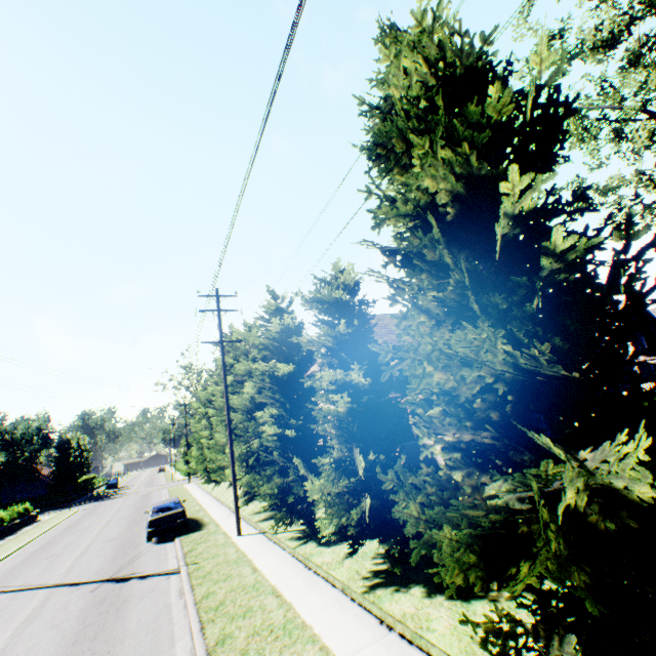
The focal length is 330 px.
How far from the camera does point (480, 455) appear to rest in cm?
632

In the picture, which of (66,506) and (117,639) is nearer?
(117,639)

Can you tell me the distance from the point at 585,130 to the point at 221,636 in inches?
1064

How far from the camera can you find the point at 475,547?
14.8 ft

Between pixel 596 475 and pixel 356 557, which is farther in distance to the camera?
pixel 356 557

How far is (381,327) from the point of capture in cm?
2672

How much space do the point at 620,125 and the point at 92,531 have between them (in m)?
39.9

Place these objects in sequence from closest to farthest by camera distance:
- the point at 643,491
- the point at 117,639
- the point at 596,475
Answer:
the point at 643,491 < the point at 596,475 < the point at 117,639

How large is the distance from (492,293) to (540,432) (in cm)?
248

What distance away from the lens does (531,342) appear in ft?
15.1

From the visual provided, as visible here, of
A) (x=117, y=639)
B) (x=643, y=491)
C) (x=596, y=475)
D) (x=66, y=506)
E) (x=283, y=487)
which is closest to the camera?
(x=643, y=491)

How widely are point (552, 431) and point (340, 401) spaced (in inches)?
193

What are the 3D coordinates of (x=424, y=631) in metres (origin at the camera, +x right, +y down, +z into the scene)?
(1.81, 5.68, 6.13)

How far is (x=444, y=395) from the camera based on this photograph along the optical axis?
18.1 ft

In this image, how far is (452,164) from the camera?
5074 mm

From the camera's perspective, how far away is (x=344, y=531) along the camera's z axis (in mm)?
9305

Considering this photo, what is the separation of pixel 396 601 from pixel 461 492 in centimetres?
417

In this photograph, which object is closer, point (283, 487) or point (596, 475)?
point (596, 475)

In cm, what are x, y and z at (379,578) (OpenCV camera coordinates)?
(134, 646, 846)

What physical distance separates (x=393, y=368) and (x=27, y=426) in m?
65.3

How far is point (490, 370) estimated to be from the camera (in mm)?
4402

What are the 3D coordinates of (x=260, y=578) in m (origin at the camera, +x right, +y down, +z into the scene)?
(-1.96, 7.31, 9.56)

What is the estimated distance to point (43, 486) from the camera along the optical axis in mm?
53875
